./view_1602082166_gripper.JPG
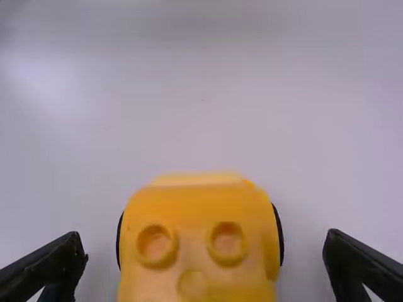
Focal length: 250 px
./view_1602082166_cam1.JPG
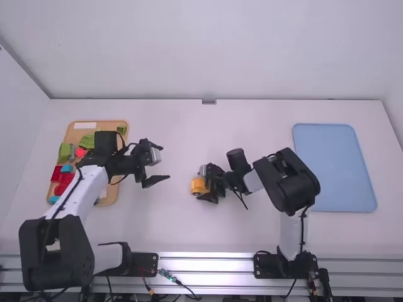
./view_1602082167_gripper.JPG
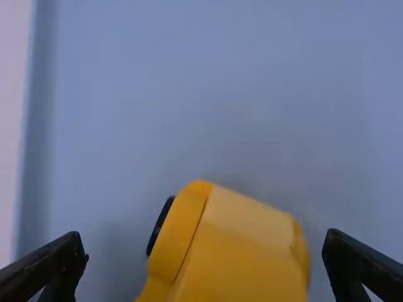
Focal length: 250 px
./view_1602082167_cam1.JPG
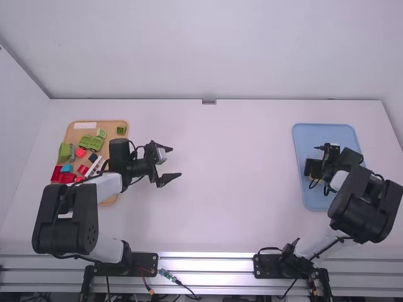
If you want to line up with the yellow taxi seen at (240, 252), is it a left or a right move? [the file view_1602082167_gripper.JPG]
right
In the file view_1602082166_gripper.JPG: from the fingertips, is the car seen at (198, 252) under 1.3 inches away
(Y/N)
Y.
